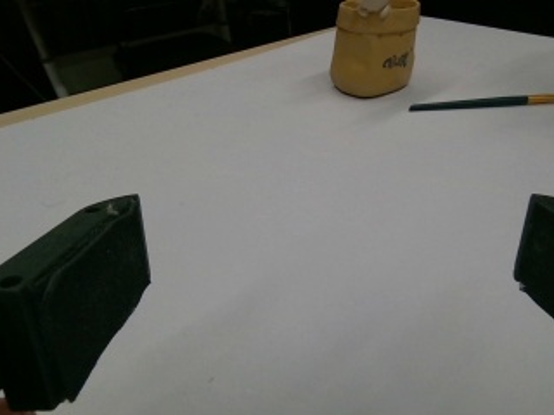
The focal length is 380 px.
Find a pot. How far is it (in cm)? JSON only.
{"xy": [373, 47], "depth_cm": 34.0}
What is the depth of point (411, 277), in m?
0.191
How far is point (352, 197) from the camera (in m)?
0.246
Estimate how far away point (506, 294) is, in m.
0.181
